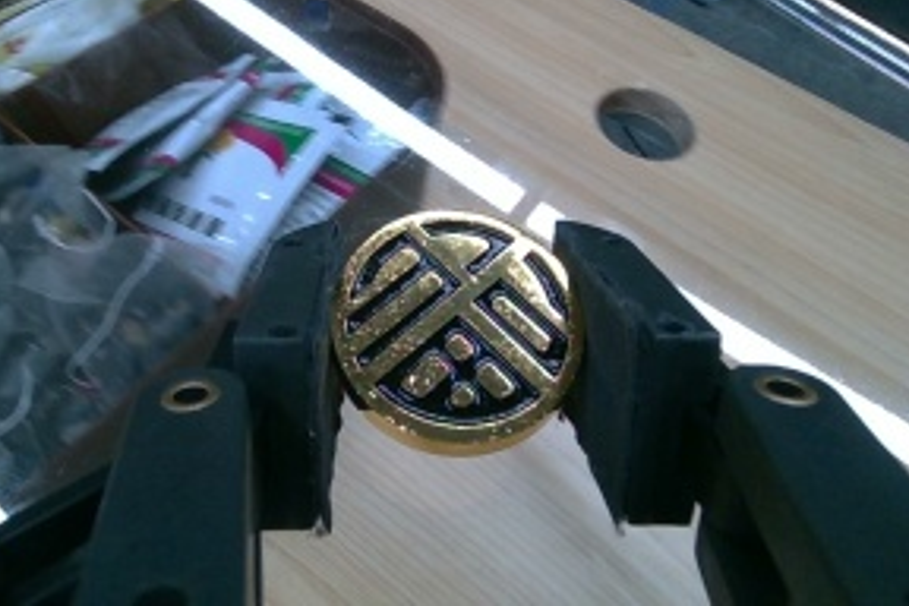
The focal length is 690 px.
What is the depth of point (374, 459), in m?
0.232
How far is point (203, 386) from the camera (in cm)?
6.8
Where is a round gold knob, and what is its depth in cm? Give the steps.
Position in the image: (452, 323)
Edges: (456, 213), (456, 452)
Size in pixels = 452 − 213 = 239 px
True size ≈ 3.0 cm
Distance from the camera = focal length × true size ÷ size in pixels = 690 × 3.0 ÷ 239 = 8.7 cm
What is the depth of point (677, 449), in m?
0.072
